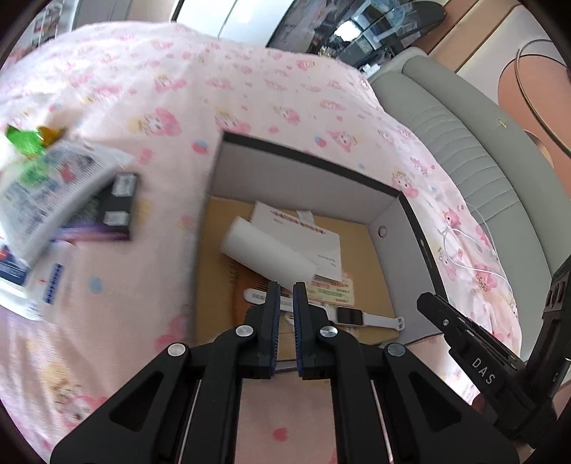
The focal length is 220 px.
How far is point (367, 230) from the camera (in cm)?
37.7
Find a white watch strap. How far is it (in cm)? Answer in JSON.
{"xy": [256, 297], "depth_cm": 22.1}
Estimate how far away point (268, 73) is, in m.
0.671
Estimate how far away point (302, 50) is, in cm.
132.6
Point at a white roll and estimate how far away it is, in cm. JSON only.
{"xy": [248, 245], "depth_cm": 21.5}
